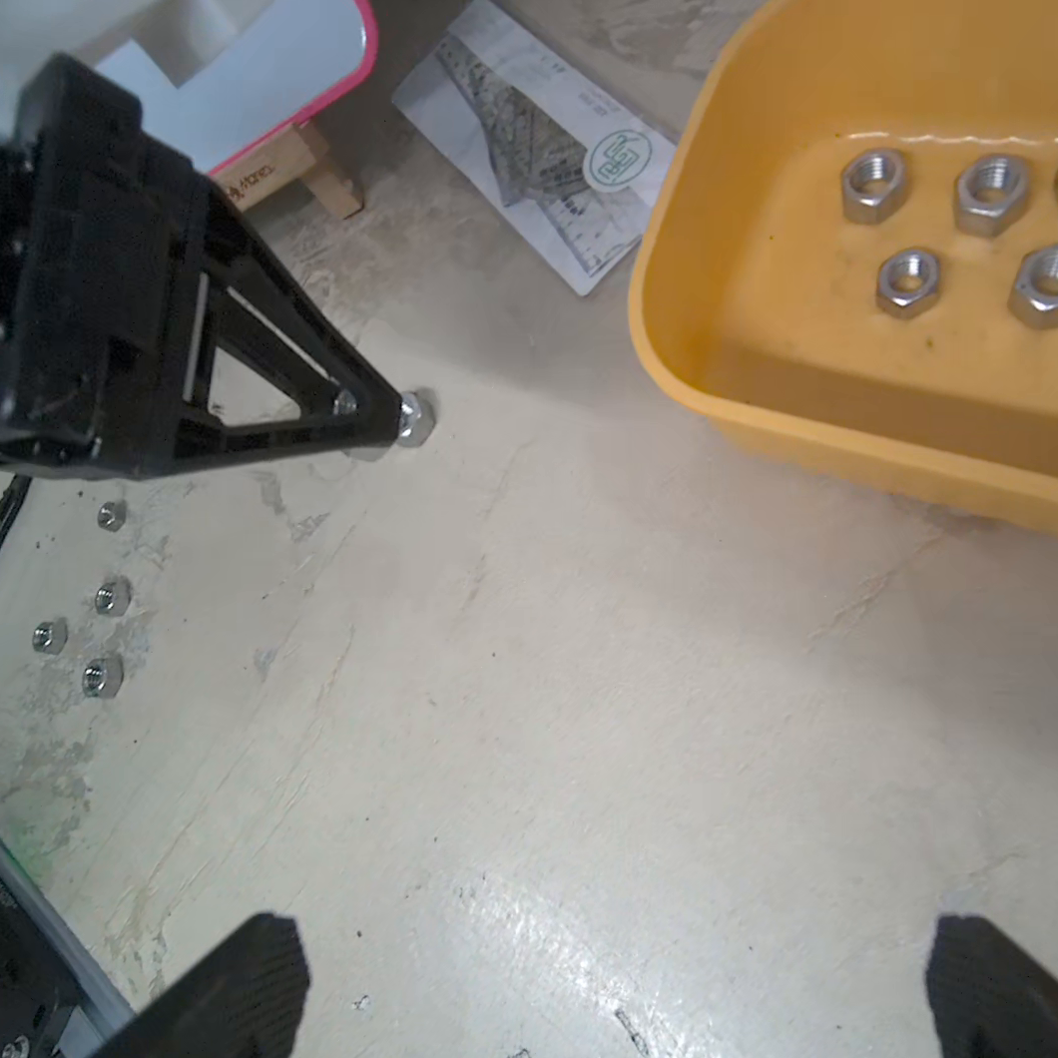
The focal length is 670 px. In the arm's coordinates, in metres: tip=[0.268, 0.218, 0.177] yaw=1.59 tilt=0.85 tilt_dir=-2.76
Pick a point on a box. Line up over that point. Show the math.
Box: at (964, 473)
Going straight down, the gripper lands at: (790, 875)
Error right in the picture ≈ 0.064 m
Error up in the picture ≈ 0.102 m
Picture right, in the arm's axes = (cos(yaw), sin(yaw)) = (cos(1.59), sin(1.59)) = (-0.019, 1.000)
Picture up, in the arm's axes = (-sin(yaw), cos(yaw)) = (-1.000, -0.019)
Move = error right · picture right + error up · picture up = 0.064 · (-0.019, 1.000) + 0.102 · (-1.000, -0.019) = (-0.103, 0.062) m
Goal = tip + move = (0.268, 0.218) + (-0.103, 0.062) = (0.165, 0.280) m
Length of the move = √((-0.103)² + 0.062²) = 0.120 m
Lined up already (within 0.02 m)? 0.120 ≥ 0.02, so no
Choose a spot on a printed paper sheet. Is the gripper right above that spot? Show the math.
Printed paper sheet: at (551, 190)
Going straight down, the gripper lands at: (790, 875)
Error right in the picture ≈ -0.098 m
Error up in the picture ≈ 0.307 m
Picture right, in the arm's axes = (cos(yaw), sin(yaw)) = (cos(1.59), sin(1.59)) = (-0.019, 1.000)
Picture up, in the arm's axes = (-sin(yaw), cos(yaw)) = (-1.000, -0.019)
Move = error right · picture right + error up · picture up = -0.098 · (-0.019, 1.000) + 0.307 · (-1.000, -0.019) = (-0.305, -0.104) m
Goal = tip + move = (0.268, 0.218) + (-0.305, -0.104) = (-0.037, 0.114) m
Length of the move = √((-0.305)² + (-0.104)²) = 0.322 m
Lined up (within 0.02 m)? 0.322 ≥ 0.02, so no
